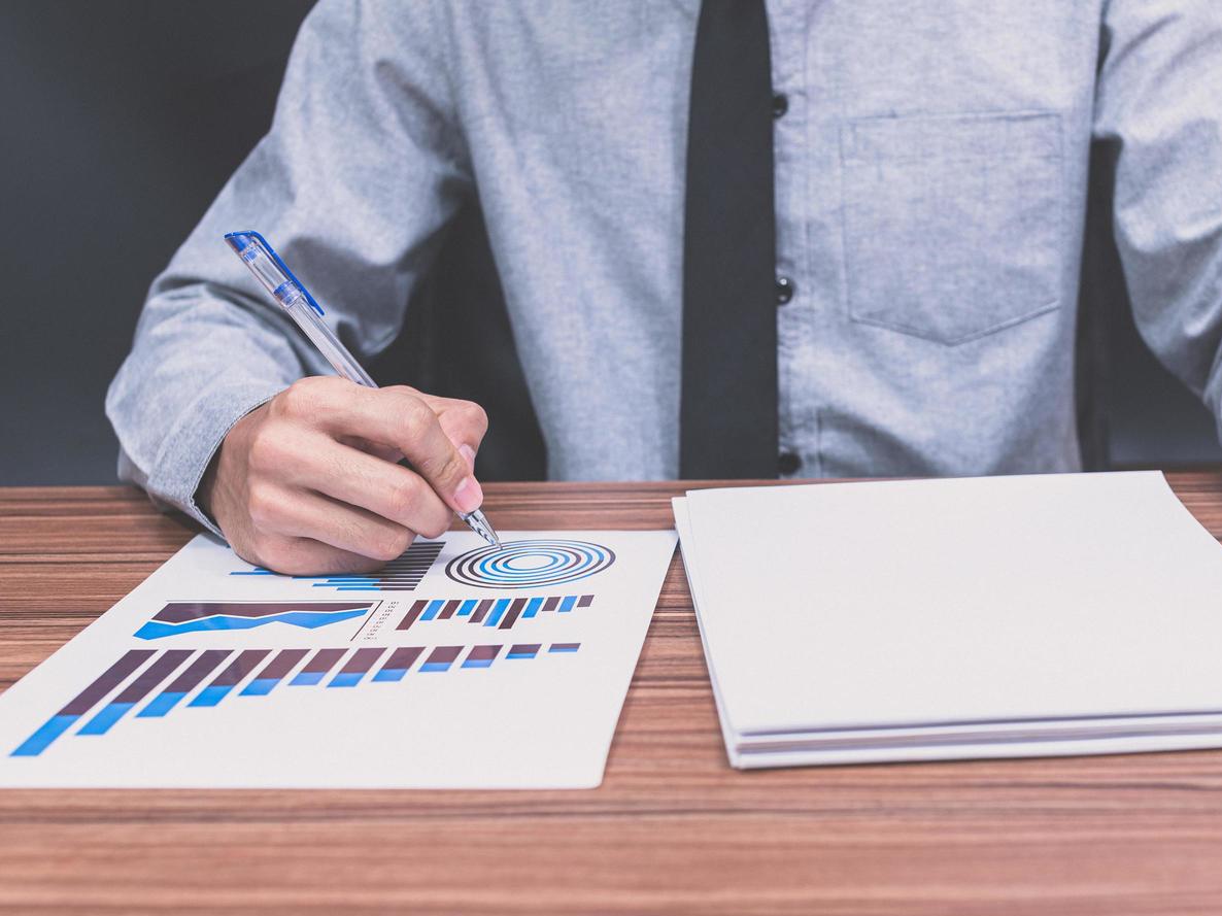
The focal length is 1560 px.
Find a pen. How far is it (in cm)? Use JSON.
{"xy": [317, 329], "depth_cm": 58.3}
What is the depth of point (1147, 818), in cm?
39.5
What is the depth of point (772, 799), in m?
0.407
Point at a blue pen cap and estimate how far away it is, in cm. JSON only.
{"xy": [269, 268], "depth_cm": 57.5}
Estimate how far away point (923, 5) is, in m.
0.778
